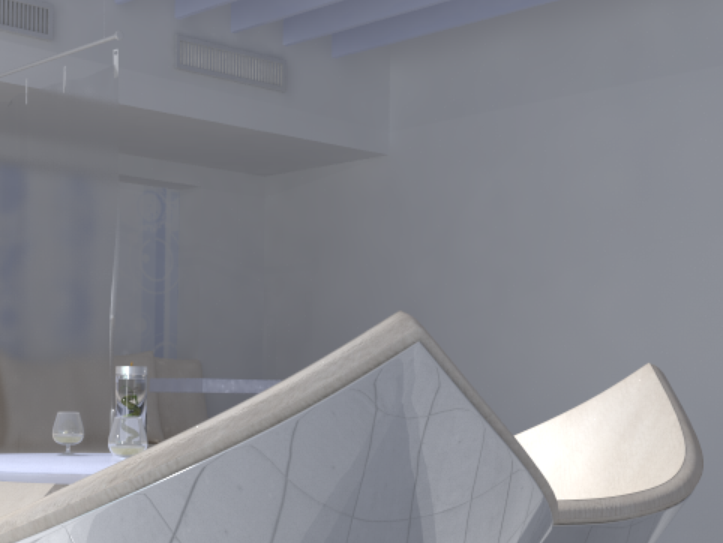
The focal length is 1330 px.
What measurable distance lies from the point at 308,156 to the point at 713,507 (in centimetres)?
290

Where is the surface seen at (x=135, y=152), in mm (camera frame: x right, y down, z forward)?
(-1235, -654, 7277)

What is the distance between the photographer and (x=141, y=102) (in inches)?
244

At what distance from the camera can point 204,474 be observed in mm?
1442

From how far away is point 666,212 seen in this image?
620 cm

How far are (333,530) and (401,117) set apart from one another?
5951mm

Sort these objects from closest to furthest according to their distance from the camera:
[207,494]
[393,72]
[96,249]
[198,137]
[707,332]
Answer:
[207,494] < [96,249] < [707,332] < [198,137] < [393,72]

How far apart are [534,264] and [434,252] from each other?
0.65 metres

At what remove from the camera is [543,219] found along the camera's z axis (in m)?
6.66

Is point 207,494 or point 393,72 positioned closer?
point 207,494

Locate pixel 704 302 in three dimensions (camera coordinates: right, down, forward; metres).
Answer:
(1.49, 0.14, 6.04)

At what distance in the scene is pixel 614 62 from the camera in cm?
646

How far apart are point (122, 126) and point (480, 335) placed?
209 cm

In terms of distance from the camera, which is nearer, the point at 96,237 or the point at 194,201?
the point at 96,237

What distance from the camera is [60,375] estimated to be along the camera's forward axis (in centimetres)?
501

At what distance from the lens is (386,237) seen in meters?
7.37

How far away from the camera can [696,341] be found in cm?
604

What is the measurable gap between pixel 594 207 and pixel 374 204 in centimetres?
142

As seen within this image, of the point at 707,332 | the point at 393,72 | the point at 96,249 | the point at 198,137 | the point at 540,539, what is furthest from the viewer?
the point at 393,72

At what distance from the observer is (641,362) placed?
6.22 metres

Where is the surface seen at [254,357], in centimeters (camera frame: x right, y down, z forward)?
(-64, 51, 793)

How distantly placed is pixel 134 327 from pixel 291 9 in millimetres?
2187

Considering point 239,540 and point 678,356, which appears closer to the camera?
point 239,540
